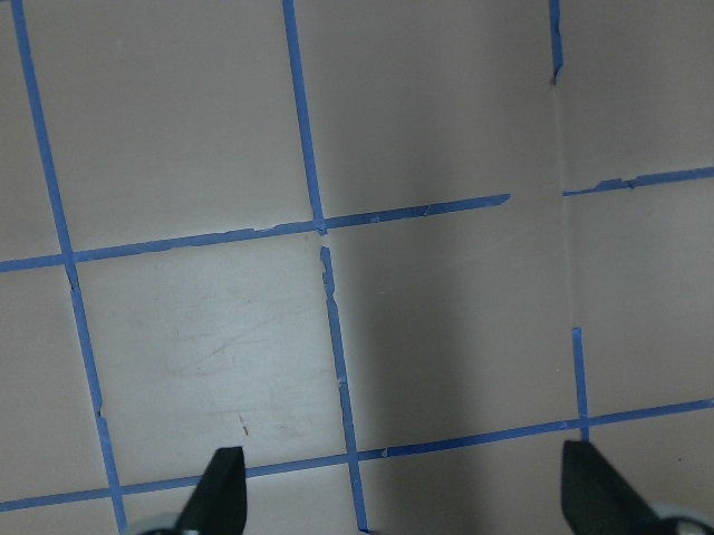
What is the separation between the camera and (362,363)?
51.7cm

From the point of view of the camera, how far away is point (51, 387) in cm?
50.5

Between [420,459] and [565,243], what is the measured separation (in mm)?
264

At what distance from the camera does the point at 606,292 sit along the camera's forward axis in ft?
1.70

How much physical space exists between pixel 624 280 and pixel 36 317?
1.894 ft

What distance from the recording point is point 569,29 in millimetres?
484

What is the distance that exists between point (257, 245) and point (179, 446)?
8.60 inches

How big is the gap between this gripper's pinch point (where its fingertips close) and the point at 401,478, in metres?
0.41

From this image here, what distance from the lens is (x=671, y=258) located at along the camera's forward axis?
51.8cm

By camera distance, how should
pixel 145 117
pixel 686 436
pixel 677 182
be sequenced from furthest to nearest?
pixel 686 436, pixel 677 182, pixel 145 117

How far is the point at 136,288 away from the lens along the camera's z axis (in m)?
0.50

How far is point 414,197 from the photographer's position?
49.8 cm

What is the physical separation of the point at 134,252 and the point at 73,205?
0.230ft

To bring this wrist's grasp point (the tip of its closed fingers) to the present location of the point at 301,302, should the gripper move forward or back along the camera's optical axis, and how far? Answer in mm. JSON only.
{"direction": "forward", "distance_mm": 346}

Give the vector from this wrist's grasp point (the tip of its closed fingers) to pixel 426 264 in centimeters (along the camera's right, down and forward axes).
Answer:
(5.3, -6.2, 34.7)

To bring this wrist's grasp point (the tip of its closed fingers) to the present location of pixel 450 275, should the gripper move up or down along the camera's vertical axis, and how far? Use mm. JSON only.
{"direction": "up", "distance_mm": 51}

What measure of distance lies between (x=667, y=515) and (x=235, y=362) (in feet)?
1.60

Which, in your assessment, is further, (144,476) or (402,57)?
(144,476)

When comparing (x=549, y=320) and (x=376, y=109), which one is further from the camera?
(x=549, y=320)

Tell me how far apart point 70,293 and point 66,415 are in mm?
123

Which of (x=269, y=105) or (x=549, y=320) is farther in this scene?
(x=549, y=320)

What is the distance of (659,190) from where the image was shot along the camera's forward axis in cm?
50.8

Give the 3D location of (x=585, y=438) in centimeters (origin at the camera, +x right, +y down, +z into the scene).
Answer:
(23.4, 17.6, 53.9)

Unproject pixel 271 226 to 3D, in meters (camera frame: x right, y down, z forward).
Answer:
(-0.085, -0.041, 0.495)

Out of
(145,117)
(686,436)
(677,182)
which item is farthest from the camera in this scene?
(686,436)

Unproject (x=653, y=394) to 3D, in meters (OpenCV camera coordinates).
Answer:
(0.304, 0.129, 0.536)

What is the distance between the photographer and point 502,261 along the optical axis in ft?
1.67
